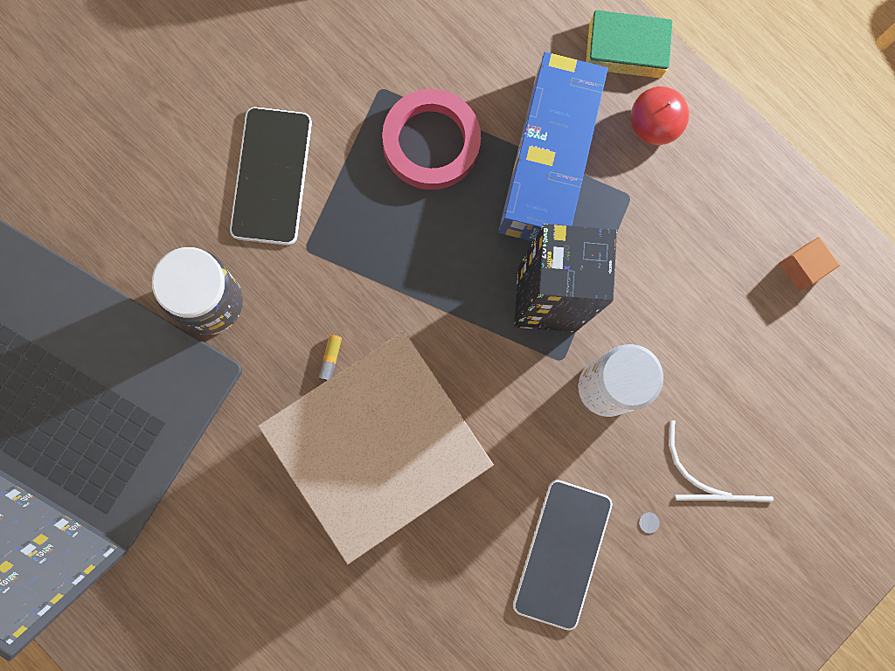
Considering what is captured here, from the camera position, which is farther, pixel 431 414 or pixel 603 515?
pixel 603 515

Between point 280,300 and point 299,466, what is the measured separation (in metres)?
0.209

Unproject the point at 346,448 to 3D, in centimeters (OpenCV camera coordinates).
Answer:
(-10.2, 11.4, 101.1)

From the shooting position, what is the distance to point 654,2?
6.965ft

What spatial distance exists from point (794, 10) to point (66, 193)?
1.632 m

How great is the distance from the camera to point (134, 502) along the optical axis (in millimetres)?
1070

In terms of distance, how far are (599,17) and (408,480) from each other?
1.877 ft

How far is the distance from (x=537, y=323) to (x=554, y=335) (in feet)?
0.150

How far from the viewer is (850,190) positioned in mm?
2085

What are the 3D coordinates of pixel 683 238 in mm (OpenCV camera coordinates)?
(271, -111, 1154)

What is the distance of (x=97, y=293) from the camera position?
1.099m

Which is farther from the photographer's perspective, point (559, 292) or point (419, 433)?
point (419, 433)

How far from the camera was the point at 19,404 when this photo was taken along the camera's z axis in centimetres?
107.7

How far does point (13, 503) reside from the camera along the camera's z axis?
3.382ft

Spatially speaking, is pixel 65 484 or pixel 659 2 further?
pixel 659 2

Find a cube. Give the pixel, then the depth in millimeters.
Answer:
(809, 264), 1116 millimeters

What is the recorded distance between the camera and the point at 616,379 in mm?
1003

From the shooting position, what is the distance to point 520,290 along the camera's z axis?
1.094 metres
